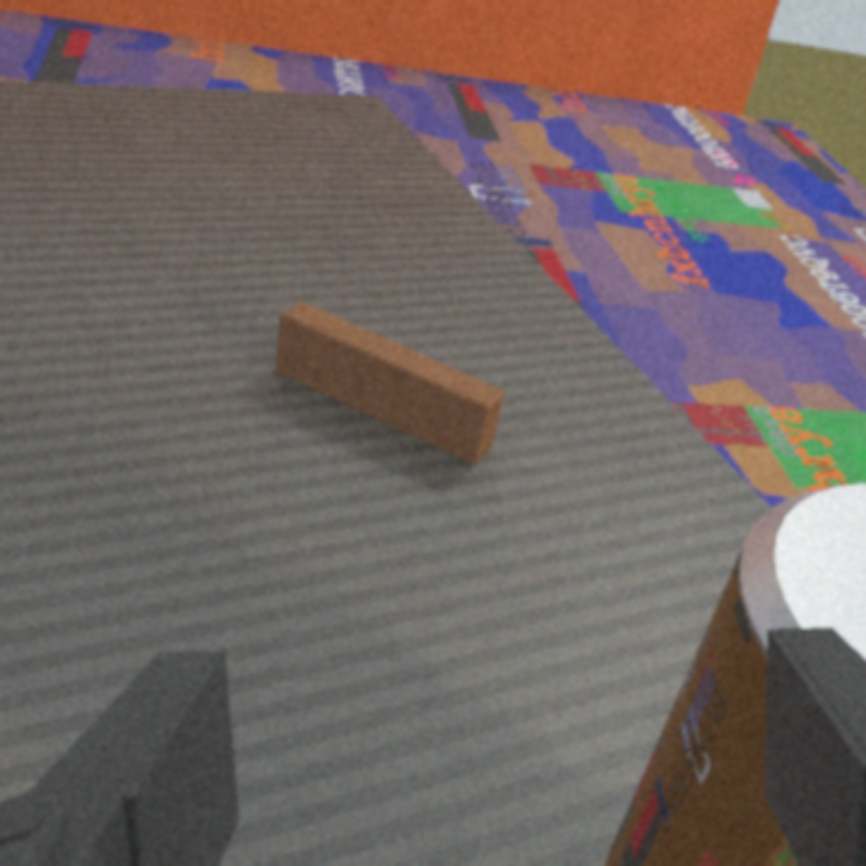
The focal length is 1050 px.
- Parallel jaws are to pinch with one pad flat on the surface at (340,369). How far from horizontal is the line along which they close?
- ~0°
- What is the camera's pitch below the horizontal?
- ~35°
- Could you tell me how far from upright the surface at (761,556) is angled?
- ~45°
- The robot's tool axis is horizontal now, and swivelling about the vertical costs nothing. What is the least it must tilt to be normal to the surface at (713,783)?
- ~0°
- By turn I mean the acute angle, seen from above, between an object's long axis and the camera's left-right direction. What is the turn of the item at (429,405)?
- ~30°
